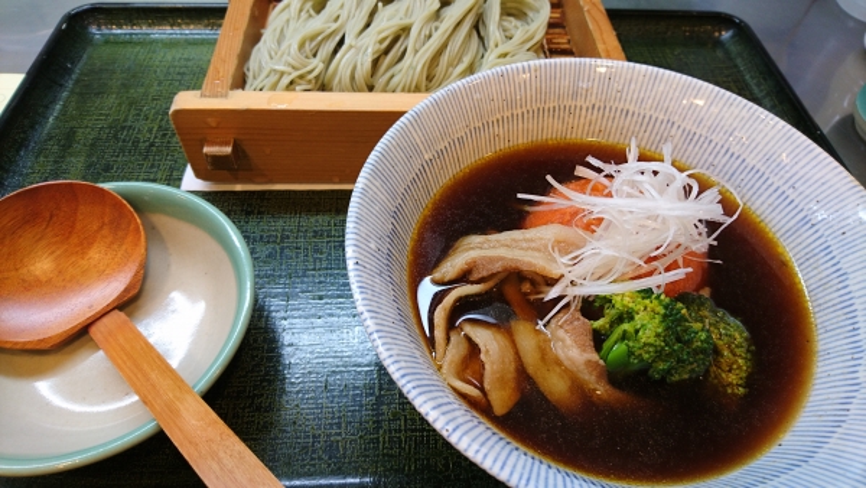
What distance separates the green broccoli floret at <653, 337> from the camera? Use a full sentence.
The estimated depth of the green broccoli floret at <653, 337> from the camera is 9.0 inches.
